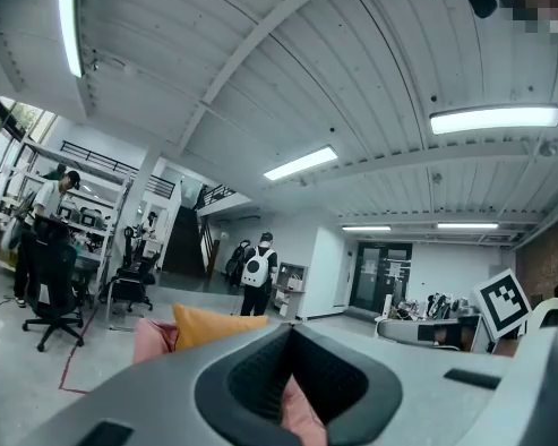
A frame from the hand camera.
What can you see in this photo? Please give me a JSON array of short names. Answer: ["people", "backpack", "office chairs", "shelves", "ceiling lights", "black and white square marker", "orange fabric item", "pink fabric item", "glass door", "railing"]
In terms of distance to the camera, which is greater: point (x=284, y=219) or the seat at (x=154, y=342)? Answer: point (x=284, y=219)
Looking at this photo, what's the depth of point (x=246, y=231) in centimeters? No need to be exact. Answer: 603
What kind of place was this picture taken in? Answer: It is a large indoor workshop or office space with a white ceiling and an upper level behind railings.
Now find how far point (x=377, y=135) is from the point at (x=211, y=324). Use centimeters. No need to be exact. Answer: 238
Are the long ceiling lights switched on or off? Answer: Switched on
